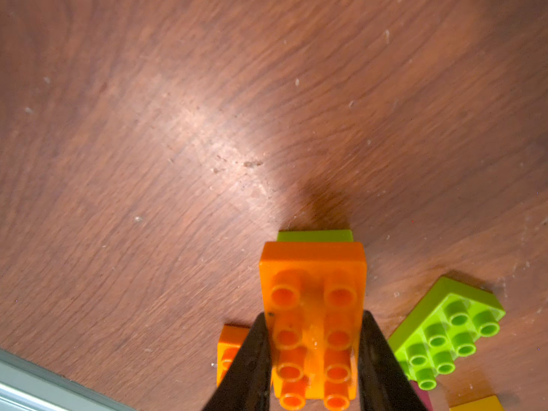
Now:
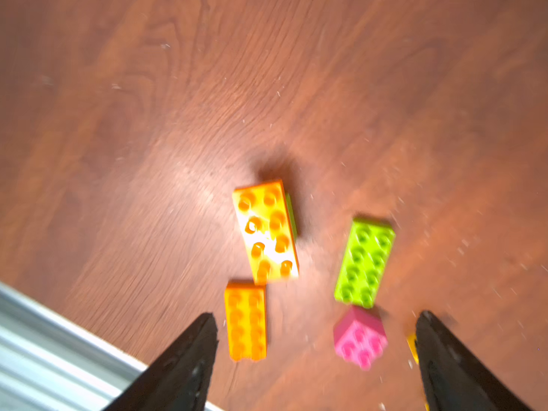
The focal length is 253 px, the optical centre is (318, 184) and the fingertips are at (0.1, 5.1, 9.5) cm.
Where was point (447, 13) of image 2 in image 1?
out of view
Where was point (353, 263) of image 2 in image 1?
[424, 340]
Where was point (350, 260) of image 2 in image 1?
[421, 337]
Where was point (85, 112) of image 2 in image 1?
out of view
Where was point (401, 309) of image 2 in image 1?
[457, 380]
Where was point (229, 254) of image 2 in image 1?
[231, 291]
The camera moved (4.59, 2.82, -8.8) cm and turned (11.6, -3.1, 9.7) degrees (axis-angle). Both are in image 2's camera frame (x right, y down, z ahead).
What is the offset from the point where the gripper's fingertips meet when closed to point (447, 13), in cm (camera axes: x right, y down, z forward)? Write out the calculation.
Same point in image 1: out of view, so can't triangulate
Depth ~ 16.0 cm
Right of the camera ~ 8.2 cm
Down from the camera ~ -10.1 cm
Offset = (right, down, depth) - fingertips = (8.2, -10.1, 16.0) - (0.1, 5.1, 9.5) = (8.1, -15.2, 6.5) cm
Is that point where the fingertips would close? no
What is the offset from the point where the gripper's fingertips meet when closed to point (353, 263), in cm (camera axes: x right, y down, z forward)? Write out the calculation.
Same point in image 1: (424, 340)
Lens distortion: small
Without the rotation = (424, 340) rotated by (-11.6, 3.1, -9.7) degrees = (494, 401)
Parallax in x = 494 - 353 = 141 px
Pixels from centre = 494 - 318 = 176 px
Depth = (focal length * move right - pixels from centre * move ahead) / parallax = (253 * 4.59 - 176 * (-8.8)) / 141 = (1161.27 - (-1548.8)) / 141 = 2710.07 / 141 = 19.2 cm
Right of the camera ~ 2.6 cm
Down from the camera ~ 5.6 cm
Offset = (right, down, depth) - fingertips = (2.6, 5.6, 19.2) - (0.1, 5.1, 9.5) = (2.5, 0.5, 9.7) cm
Is that point where the fingertips would close? no
